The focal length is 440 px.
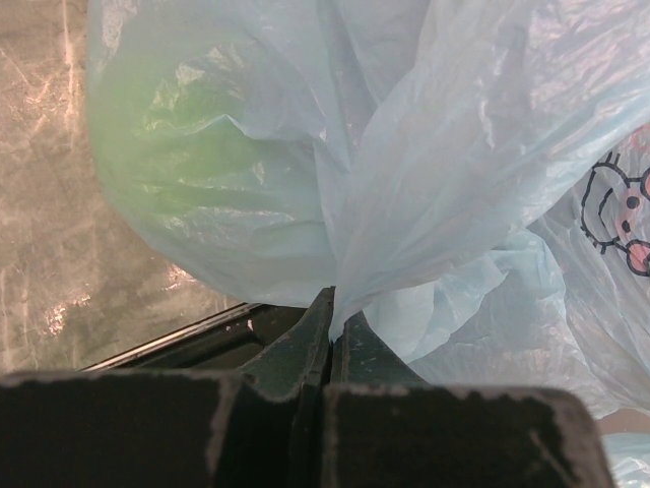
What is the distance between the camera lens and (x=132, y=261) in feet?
0.80

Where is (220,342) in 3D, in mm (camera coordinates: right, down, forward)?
(-62, 59, 269)

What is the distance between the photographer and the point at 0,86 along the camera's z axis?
207 mm

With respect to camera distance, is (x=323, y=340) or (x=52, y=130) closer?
(x=323, y=340)

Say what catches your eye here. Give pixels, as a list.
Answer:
- green fruit [184, 153]
- bag [498, 153]

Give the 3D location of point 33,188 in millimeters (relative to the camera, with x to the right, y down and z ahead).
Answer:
(-140, -27, 221)

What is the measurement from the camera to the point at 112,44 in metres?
0.20

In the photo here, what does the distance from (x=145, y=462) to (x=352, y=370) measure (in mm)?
53

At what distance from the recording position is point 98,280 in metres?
0.24

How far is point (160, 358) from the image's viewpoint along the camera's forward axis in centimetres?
25.9

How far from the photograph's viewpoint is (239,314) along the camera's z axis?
0.897ft

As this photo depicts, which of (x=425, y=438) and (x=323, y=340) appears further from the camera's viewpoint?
(x=323, y=340)

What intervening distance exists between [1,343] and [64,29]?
0.515 feet

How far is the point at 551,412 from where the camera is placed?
0.03 meters

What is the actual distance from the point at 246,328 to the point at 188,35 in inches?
6.45

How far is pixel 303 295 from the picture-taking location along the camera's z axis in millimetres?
230

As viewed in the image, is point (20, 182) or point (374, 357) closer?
point (374, 357)
